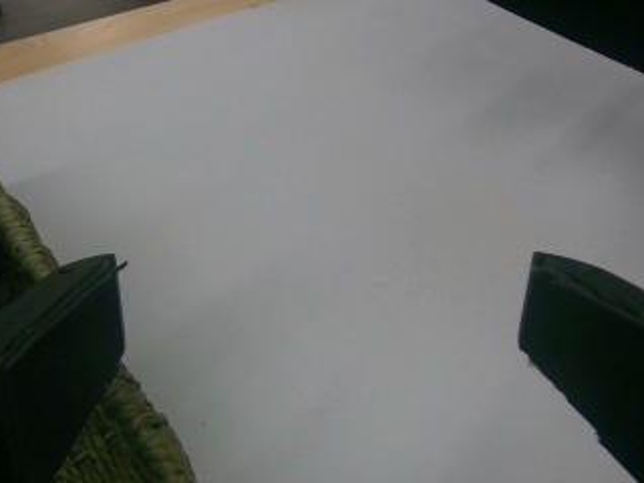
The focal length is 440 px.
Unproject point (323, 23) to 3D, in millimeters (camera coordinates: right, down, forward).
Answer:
(0, -239, 478)

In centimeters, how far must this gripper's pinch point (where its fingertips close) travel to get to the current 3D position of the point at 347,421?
13.7

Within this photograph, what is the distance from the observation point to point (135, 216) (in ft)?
0.909

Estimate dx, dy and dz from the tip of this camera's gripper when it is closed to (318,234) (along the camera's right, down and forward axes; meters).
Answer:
(-0.002, -0.012, 0.180)

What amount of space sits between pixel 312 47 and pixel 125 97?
7.71 inches

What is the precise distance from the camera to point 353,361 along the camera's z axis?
0.243 metres

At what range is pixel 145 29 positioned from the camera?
44.4 cm

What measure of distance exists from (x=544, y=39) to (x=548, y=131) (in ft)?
0.626

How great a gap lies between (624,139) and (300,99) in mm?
304

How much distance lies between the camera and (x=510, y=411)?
0.242 metres

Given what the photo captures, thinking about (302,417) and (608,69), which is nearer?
(302,417)

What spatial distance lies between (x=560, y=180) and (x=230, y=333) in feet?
0.974

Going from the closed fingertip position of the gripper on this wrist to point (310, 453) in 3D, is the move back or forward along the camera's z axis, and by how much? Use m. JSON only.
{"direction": "forward", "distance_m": 0.096}

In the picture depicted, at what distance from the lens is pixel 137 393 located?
102 mm

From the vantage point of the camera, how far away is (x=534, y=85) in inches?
18.22

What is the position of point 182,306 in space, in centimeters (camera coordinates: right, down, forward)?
(-8.0, 3.7, 24.4)

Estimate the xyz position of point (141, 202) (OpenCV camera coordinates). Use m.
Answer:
(-0.122, -0.026, 0.285)

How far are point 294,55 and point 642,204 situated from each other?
1.077 ft

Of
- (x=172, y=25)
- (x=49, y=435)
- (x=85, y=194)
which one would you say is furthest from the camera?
(x=172, y=25)

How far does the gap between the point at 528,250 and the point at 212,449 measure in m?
0.245

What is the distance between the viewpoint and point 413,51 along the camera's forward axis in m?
0.470

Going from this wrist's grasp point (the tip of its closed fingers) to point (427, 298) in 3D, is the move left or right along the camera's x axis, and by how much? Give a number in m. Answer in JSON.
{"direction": "right", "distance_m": 0.065}

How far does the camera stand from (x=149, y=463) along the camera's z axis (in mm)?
95

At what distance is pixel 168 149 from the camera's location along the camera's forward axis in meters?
0.320

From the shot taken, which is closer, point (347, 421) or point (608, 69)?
point (347, 421)

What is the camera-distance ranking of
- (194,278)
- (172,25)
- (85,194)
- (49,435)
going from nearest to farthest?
(49,435) < (194,278) < (85,194) < (172,25)

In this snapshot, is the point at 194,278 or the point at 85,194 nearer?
the point at 194,278
